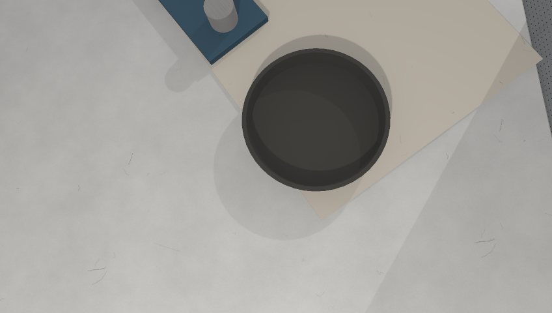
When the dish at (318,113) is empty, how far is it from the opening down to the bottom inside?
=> Around 0.7 inches
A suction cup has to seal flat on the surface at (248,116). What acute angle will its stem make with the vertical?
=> Around 80 degrees
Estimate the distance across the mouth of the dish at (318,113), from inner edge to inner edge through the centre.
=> Around 4.5 inches
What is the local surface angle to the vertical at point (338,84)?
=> Around 90 degrees
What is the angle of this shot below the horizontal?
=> Around 79 degrees
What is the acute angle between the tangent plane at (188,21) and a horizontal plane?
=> Around 0 degrees
